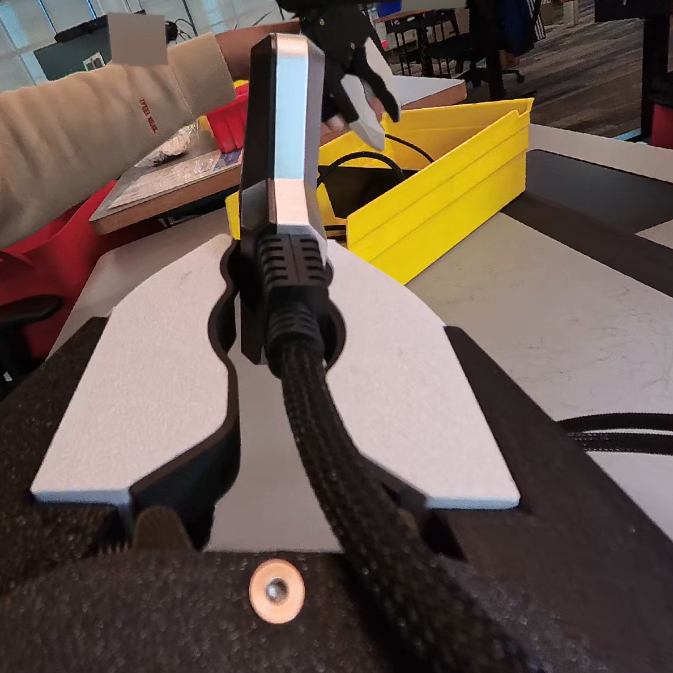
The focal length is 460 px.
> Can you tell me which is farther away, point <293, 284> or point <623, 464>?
Point <623, 464>
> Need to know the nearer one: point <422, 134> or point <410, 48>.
Point <422, 134>
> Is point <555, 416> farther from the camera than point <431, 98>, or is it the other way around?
Point <431, 98>
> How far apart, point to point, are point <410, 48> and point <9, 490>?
488.7 cm
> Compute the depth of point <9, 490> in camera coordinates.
6.1 cm
